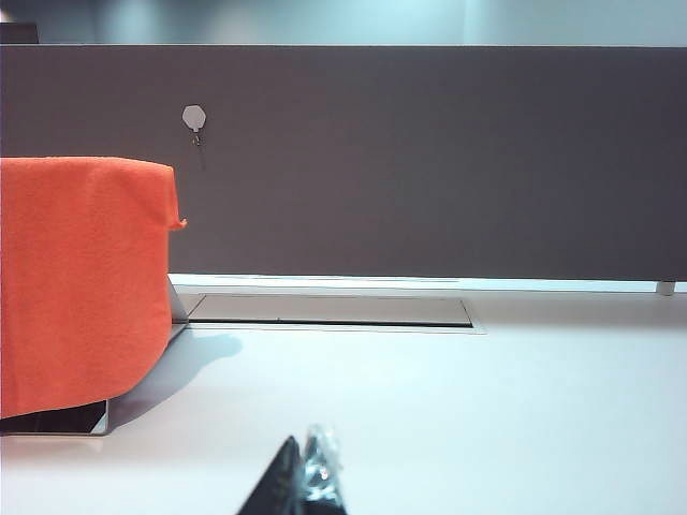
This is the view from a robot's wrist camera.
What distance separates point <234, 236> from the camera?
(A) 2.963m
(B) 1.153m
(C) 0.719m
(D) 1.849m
C
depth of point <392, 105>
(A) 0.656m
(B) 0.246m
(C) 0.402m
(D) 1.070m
A
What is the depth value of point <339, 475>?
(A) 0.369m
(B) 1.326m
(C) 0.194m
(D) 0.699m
A
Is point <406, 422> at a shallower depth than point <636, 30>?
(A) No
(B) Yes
B
